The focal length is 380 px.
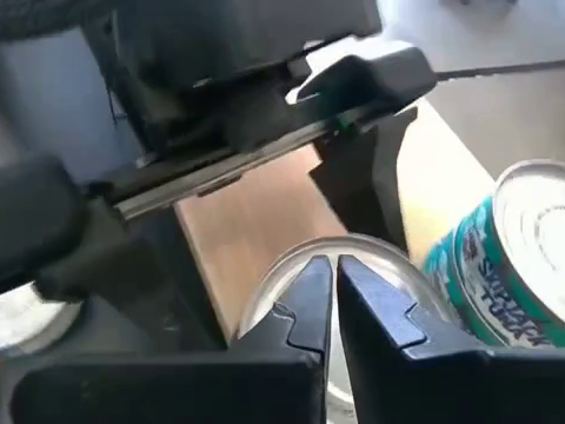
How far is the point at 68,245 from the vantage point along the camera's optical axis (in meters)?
0.097

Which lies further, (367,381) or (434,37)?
(434,37)

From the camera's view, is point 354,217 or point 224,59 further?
point 354,217

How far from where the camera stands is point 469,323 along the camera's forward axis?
0.507 feet

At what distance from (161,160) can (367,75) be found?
8.3cm

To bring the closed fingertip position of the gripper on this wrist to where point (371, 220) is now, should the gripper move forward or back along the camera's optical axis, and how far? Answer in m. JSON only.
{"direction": "forward", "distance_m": 0.057}

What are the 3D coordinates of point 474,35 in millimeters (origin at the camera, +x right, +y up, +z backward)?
(1325, 1210, -2536)

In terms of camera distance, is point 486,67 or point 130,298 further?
point 486,67

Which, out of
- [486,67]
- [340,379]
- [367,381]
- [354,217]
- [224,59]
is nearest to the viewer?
[367,381]

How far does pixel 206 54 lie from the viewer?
10.6 centimetres

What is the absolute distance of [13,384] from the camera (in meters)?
0.257

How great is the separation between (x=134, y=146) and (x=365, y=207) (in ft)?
0.957

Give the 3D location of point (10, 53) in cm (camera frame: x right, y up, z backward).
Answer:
(-29.4, 17.1, -42.6)

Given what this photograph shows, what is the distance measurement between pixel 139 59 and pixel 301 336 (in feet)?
0.323

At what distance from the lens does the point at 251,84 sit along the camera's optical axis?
12.3 centimetres

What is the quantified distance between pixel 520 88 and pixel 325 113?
2.658 metres

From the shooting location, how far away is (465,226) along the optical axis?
0.167m

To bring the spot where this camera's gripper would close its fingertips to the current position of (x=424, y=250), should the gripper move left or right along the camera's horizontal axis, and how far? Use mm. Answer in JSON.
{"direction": "right", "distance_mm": 61}

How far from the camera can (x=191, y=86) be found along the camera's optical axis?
116mm

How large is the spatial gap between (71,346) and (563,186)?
0.310 m

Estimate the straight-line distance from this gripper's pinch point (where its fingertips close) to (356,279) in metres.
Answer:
0.023

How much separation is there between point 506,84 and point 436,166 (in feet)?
8.228

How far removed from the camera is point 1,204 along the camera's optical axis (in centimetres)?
9.1

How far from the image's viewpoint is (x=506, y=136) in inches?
77.03

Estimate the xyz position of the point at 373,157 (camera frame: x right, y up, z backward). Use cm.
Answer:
(3.7, 2.2, -15.2)

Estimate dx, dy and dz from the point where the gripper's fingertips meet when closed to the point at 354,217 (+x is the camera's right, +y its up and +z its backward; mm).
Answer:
(16, 16, -64)

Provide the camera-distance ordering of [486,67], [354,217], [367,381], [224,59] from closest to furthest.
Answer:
[367,381], [224,59], [354,217], [486,67]
